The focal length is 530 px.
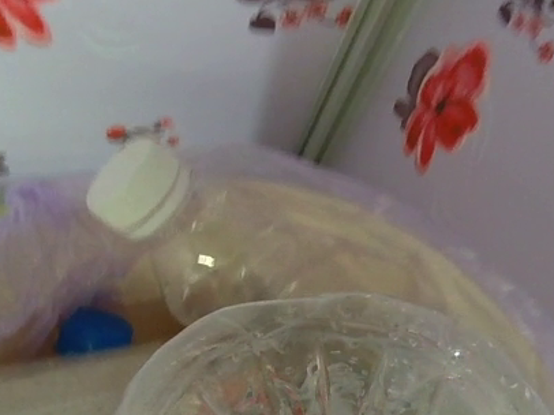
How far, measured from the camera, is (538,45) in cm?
32.9

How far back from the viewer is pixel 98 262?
0.685ft

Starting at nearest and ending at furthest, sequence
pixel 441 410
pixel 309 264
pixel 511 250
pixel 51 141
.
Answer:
pixel 441 410
pixel 309 264
pixel 511 250
pixel 51 141

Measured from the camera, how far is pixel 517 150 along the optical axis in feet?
1.147

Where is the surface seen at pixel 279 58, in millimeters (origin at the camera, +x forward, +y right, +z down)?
(489, 3, -133)

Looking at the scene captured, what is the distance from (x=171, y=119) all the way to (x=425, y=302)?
352mm

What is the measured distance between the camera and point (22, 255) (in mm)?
177

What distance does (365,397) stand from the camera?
0.248ft

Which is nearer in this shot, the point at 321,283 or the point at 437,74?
the point at 321,283

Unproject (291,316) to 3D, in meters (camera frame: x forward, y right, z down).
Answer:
(0.082, 0.002, 0.017)

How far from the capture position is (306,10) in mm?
453

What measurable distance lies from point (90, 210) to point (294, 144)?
1.384ft

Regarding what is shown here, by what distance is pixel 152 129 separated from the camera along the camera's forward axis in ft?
1.712

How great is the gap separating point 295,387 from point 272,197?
145 mm

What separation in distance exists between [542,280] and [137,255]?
26.0cm

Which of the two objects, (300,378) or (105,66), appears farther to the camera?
(105,66)

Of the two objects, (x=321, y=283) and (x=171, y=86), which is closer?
(x=321, y=283)

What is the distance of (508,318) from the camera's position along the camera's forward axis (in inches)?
8.19

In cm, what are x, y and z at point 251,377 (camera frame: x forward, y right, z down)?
(7.7, -0.4, 2.5)

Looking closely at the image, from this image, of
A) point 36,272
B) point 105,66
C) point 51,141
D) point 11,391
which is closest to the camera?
point 11,391

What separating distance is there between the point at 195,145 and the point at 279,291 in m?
0.328

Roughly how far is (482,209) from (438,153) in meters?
0.064

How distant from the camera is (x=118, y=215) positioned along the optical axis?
189mm
